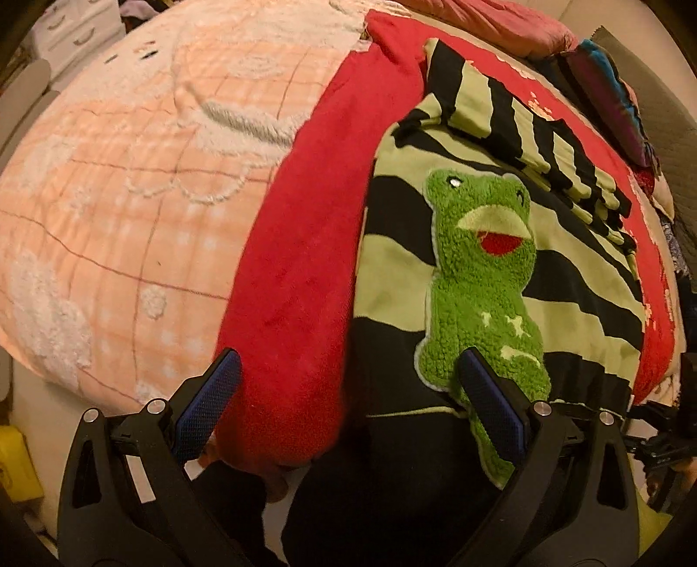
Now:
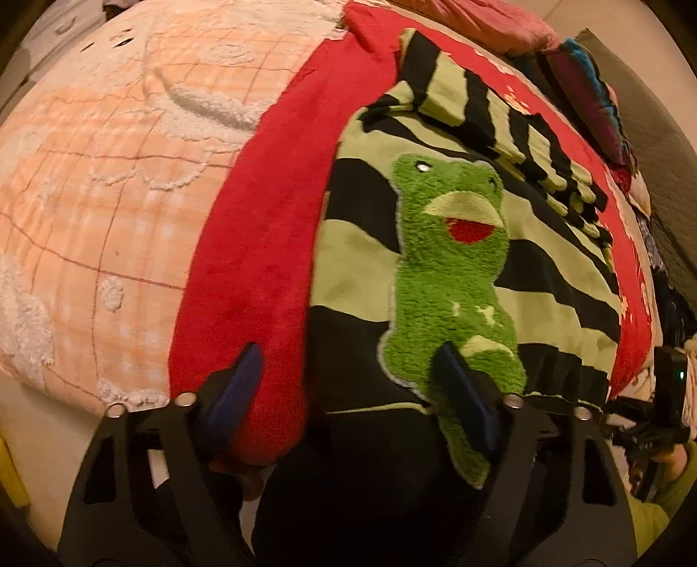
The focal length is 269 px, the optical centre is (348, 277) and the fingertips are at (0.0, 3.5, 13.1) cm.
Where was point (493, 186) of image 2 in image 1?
[520, 198]
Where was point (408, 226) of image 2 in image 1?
[442, 240]
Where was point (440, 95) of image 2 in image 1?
[467, 107]
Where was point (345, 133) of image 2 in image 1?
[380, 149]
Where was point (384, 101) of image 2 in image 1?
[415, 115]
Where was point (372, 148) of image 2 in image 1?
[406, 164]
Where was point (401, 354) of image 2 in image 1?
[435, 361]
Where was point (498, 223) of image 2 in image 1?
[526, 235]
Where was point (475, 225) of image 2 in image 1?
[504, 238]
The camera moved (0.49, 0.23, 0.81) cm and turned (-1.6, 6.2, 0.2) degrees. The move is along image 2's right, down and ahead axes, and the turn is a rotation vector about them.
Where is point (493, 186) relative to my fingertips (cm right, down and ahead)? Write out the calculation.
Match in image 1: (520, 198)
Lens distortion: too large to triangulate
Depth ≈ 17.5 cm
Right of the camera ≈ 11.1 cm
Down from the camera ≈ -7.0 cm
From the fingertips = (right, down, depth) - fingertips = (11.1, -7.0, 17.5) - (0.0, 3.5, 13.1) = (11.1, -10.5, 4.4) cm
Between the fingers? no
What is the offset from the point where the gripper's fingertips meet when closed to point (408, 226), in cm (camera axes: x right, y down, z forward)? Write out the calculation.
Match in image 1: (442, 240)
Lens distortion: small
With the camera's turn undone = (442, 240) rotated by (1.6, -6.2, -0.2) degrees = (411, 233)
Parallax in y = 233 - 226 = 7 px, too small to triangulate
Depth ≈ 14.0 cm
Right of the camera = (x - centre x) × depth / focal length = (408 - 348) × 14.0 / 269 = 3.1 cm
Down from the camera = (y - centre y) × depth / focal length = (226 - 277) × 14.0 / 269 = -2.7 cm
From the fingertips = (right, down, depth) - fingertips = (3.1, -2.7, 14.0) - (0.0, 3.5, 13.1) = (3.1, -6.2, 0.9) cm
Between the fingers? no
